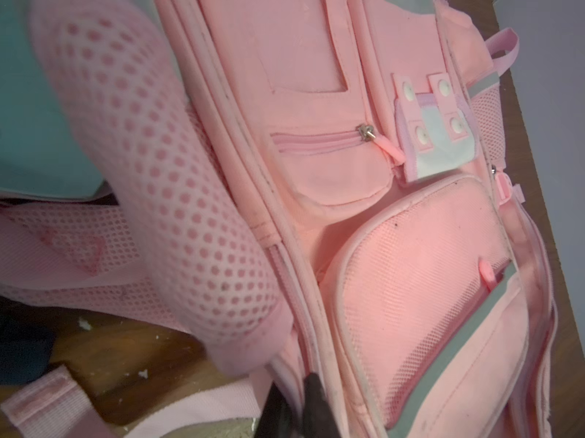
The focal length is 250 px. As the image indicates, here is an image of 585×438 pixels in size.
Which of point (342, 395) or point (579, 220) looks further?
point (579, 220)

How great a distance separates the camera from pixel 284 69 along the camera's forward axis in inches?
4.68

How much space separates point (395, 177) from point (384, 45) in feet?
0.267

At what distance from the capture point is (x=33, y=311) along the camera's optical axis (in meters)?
0.136

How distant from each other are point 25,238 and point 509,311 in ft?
1.028

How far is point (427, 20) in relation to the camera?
196mm

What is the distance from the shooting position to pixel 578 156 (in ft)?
1.211

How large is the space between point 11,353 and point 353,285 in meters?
0.182

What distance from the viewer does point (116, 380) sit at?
14.8cm

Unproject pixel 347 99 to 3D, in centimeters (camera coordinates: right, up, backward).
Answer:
(3.0, 6.3, -13.8)

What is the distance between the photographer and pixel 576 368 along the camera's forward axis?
363 millimetres

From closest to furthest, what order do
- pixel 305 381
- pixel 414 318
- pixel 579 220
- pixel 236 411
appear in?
pixel 305 381 → pixel 414 318 → pixel 236 411 → pixel 579 220

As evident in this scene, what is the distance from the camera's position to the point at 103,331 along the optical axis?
0.149 m

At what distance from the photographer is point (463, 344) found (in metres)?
0.143

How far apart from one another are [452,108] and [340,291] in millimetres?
174

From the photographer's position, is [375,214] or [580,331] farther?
[580,331]

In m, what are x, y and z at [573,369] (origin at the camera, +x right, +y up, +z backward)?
(0.416, -0.209, -0.360)

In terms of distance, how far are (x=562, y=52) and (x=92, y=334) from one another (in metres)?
0.652

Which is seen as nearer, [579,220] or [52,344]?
[52,344]

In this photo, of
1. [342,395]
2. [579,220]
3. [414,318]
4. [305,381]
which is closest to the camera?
[305,381]

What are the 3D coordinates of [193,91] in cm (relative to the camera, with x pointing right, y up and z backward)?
(-3.5, 4.3, -8.8)

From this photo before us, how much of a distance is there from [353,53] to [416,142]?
6.6cm

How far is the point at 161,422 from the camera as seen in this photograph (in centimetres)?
15.2
